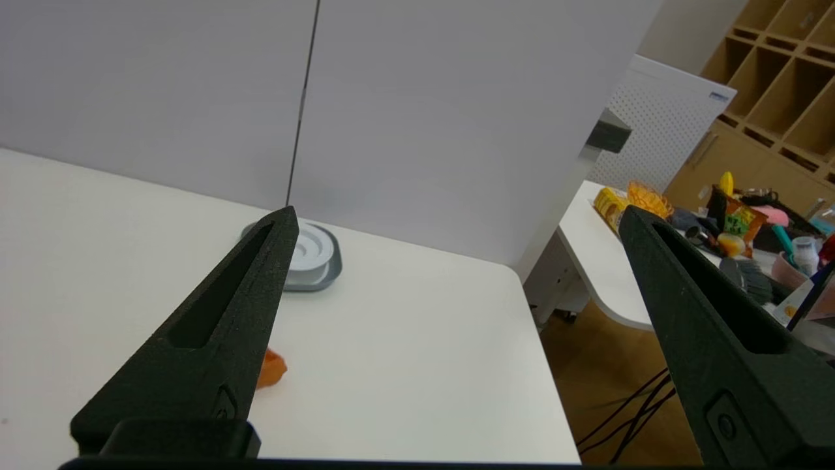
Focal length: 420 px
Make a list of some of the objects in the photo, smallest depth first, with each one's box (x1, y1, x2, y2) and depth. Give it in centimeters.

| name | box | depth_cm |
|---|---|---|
| orange object | [256, 349, 288, 390] | 41.2 |
| white round lid | [290, 221, 334, 271] | 57.2 |
| gray tray | [241, 223, 342, 292] | 58.2 |
| yellow box | [594, 187, 630, 234] | 102.6 |
| orange object | [716, 232, 746, 257] | 106.7 |
| orange snack bag | [723, 196, 767, 258] | 107.2 |
| orange object | [628, 180, 674, 220] | 111.3 |
| white pegboard | [587, 55, 736, 192] | 132.3 |
| wooden cubby shelf | [702, 0, 835, 210] | 234.2 |

